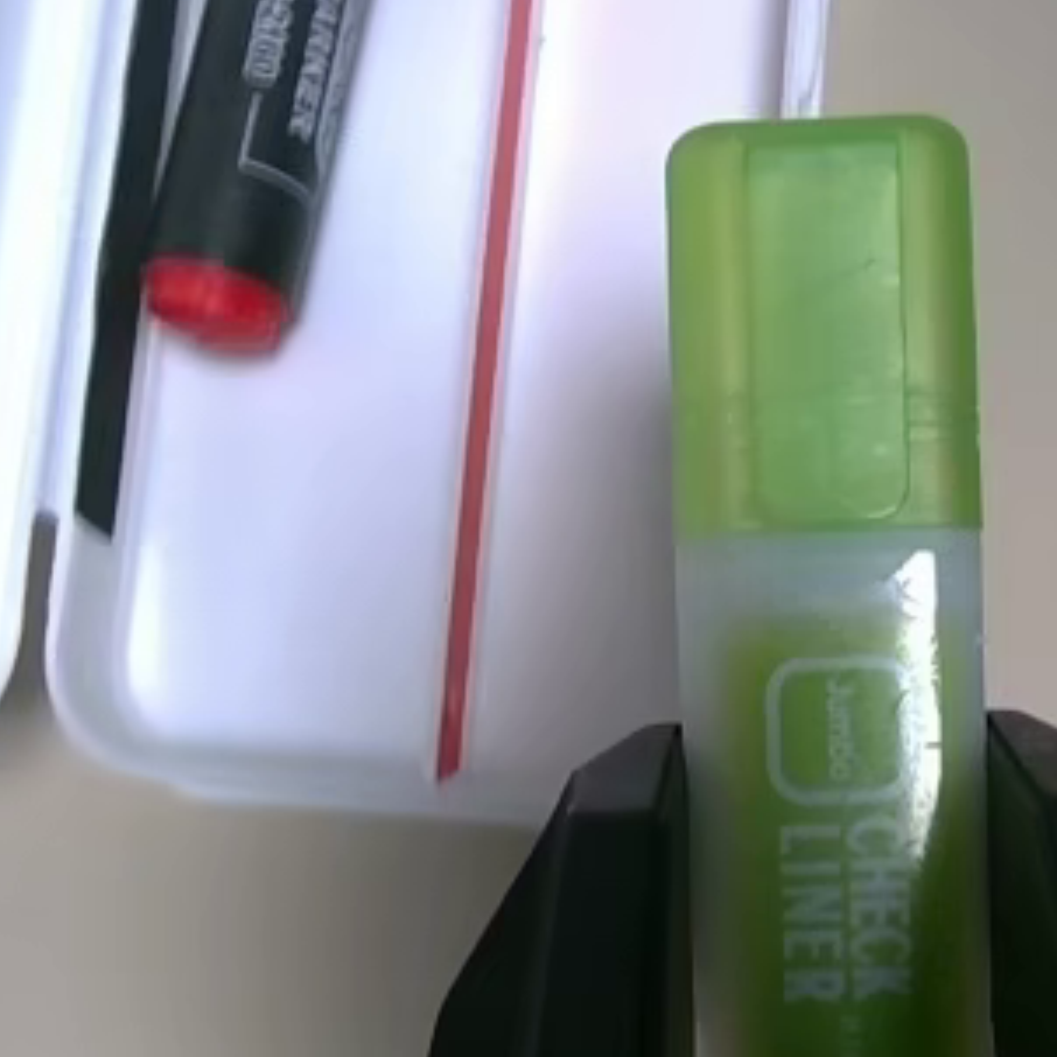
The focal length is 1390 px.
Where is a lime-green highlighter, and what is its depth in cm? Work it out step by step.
Pixel: (824, 278)
Opposite edges: (684, 723), (981, 716)
Size in the image = sqrt((981 - 684)**2 + (723 - 716)**2) = 297 px
Actual size ~ 2.3 cm
Depth = focal length * actual size / size in the image = 1390 * 2.3 / 297 = 10.8 cm
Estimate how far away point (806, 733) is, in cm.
10.6
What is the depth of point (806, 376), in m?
0.105
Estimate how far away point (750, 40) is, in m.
0.176
